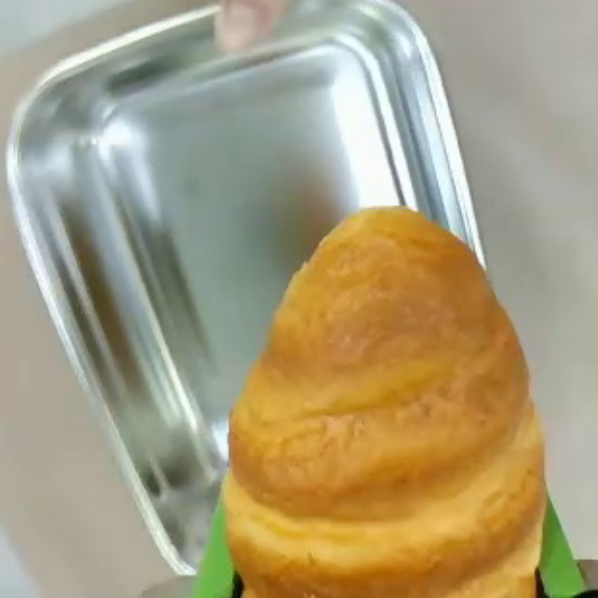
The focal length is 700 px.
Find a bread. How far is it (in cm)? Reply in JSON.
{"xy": [383, 487], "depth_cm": 9.8}
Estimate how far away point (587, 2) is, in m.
0.22
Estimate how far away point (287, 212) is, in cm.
24.8
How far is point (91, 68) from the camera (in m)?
0.18
